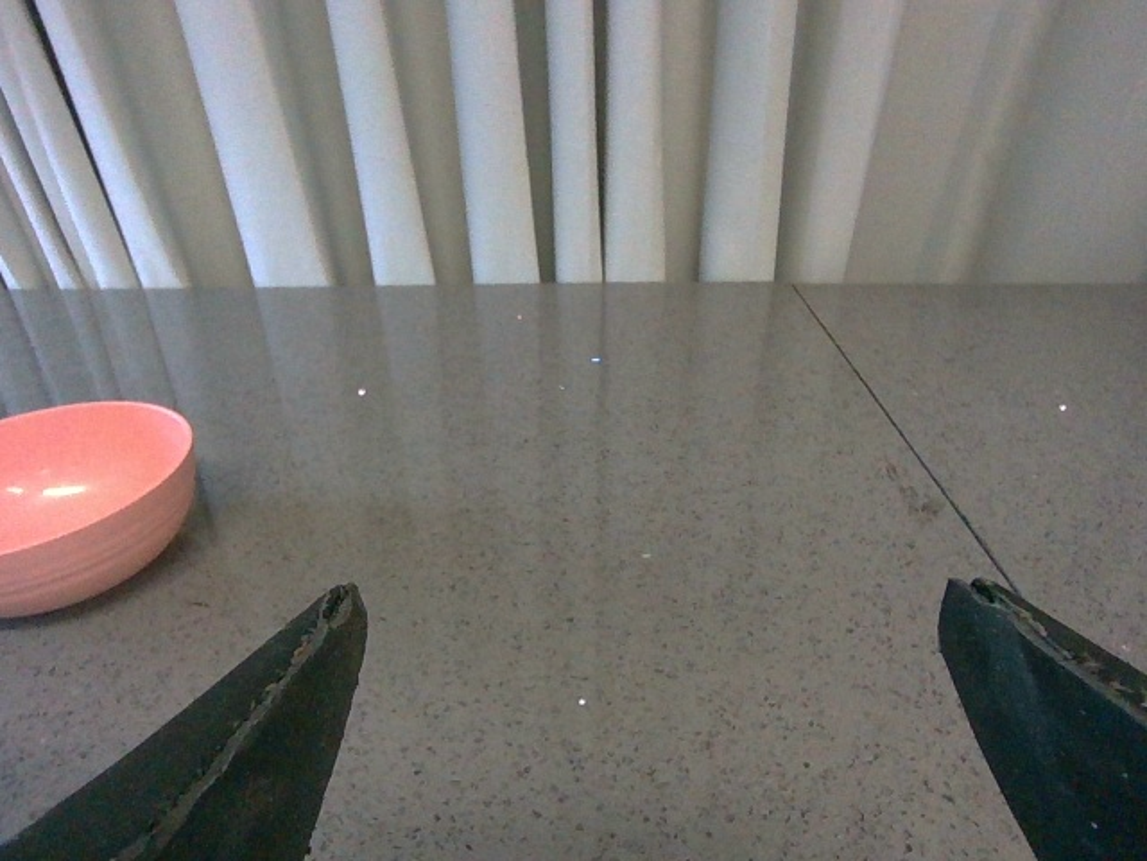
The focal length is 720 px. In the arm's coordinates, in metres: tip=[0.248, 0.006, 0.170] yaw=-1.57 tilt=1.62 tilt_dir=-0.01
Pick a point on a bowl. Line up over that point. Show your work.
Bowl: at (79, 495)
Spot straight below the gripper: below the picture
Offset right in the picture ≈ -0.276 m
Offset up in the picture ≈ 0.242 m
Picture right, in the arm's axes = (cos(yaw), sin(yaw)) = (cos(-1.57), sin(-1.57)) = (0.001, -1.000)
Picture up, in the arm's axes = (-sin(yaw), cos(yaw)) = (1.000, 0.001)
Move = offset right * picture right + offset up * picture up = -0.276 * (0.001, -1.000) + 0.242 * (1.000, 0.001) = (0.242, 0.276) m
New position = tip + move = (0.248, 0.006) + (0.242, 0.276) = (0.490, 0.282) m
Distance to move = sqrt(0.242^2 + 0.276^2) = 0.367 m
Lined up to begin with (within 0.02 m)? 0.367 >= 0.02, so no
